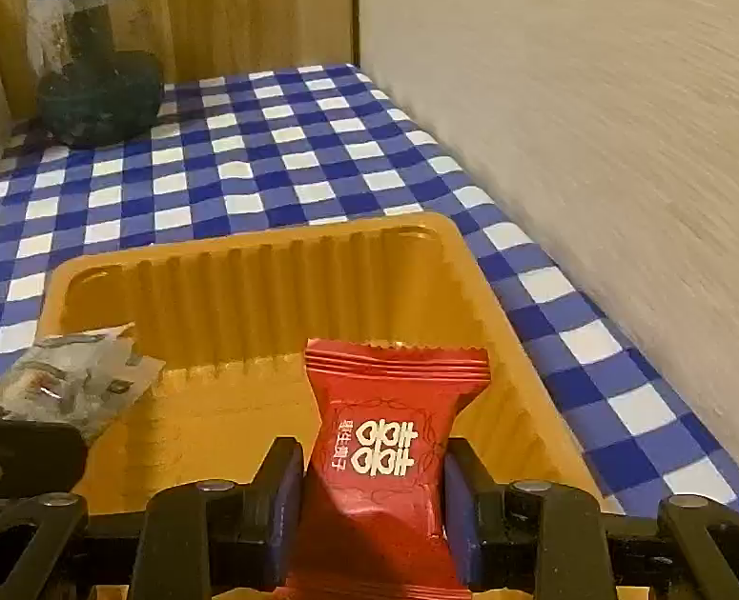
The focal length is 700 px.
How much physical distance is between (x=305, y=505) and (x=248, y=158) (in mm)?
491

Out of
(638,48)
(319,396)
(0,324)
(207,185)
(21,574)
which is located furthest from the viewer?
(207,185)

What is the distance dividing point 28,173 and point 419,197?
35.4cm

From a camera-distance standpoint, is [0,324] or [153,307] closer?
[153,307]

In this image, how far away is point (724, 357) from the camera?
312 mm

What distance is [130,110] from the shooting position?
0.607 m

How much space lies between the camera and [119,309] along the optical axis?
1.183ft

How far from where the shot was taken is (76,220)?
1.703 ft

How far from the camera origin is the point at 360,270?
14.87 inches

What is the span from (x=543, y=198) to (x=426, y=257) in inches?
5.00

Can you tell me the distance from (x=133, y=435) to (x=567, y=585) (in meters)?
0.307

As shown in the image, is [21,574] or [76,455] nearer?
[21,574]

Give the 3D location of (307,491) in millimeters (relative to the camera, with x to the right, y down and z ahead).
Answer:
(-12, 37, 133)

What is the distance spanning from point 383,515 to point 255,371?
25.7cm

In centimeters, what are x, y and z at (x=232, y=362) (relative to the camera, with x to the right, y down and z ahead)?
(-7.5, 3.4, 38.3)

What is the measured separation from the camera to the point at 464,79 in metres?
0.528

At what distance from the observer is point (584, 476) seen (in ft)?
0.769

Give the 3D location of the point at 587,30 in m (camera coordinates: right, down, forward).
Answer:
(0.121, -0.149, 0.363)

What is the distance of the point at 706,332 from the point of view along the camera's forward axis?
323 millimetres

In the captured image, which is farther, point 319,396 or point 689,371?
point 689,371

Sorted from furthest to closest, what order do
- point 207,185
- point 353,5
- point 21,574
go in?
point 353,5 → point 207,185 → point 21,574

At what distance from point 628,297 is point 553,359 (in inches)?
2.26

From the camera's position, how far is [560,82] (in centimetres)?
40.5
